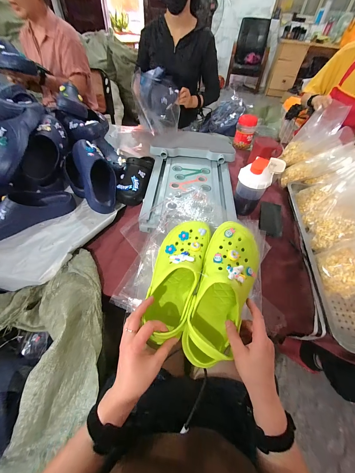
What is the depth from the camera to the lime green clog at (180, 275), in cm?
43.6
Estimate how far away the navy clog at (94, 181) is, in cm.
67.2
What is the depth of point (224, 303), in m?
0.35
